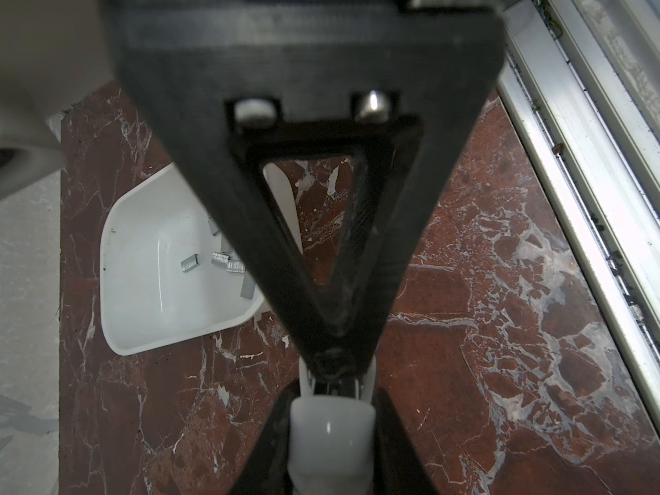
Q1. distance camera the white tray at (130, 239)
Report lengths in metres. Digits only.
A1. 0.348

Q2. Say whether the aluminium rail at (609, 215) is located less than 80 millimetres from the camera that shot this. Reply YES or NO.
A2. NO

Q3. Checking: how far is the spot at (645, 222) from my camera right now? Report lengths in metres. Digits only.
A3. 0.168

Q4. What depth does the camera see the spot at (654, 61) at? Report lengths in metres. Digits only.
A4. 0.172

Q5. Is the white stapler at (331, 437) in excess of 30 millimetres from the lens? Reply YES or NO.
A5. YES

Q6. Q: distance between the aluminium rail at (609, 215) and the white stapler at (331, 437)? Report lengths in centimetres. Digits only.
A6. 21.9

